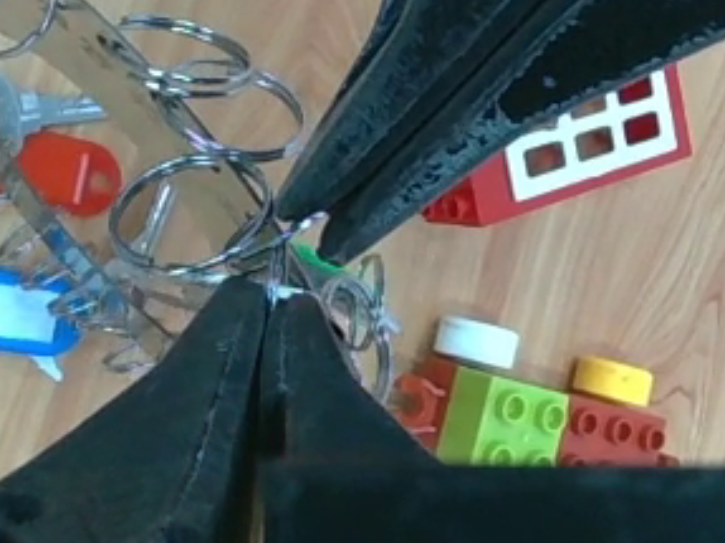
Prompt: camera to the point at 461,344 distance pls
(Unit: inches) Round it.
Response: 14 inches

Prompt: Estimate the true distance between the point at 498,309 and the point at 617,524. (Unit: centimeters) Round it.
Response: 36 centimeters

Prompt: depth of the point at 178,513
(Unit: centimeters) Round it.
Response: 8 centimeters

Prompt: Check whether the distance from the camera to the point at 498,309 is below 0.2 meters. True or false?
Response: false

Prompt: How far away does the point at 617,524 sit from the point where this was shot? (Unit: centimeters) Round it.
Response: 3 centimeters

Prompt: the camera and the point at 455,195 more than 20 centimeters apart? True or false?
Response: true

